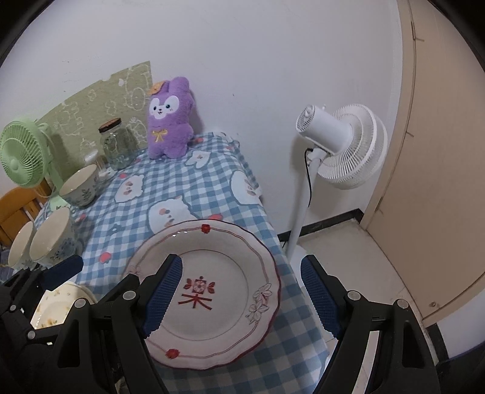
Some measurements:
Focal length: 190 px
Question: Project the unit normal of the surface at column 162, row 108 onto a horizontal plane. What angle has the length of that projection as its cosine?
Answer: ~36 degrees

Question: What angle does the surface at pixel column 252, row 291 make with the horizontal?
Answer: ~45 degrees

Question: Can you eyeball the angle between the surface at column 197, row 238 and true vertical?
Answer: ~46 degrees

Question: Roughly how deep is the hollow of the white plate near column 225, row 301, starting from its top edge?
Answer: ~2.7 centimetres

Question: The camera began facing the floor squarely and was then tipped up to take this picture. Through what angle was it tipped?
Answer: ~50 degrees

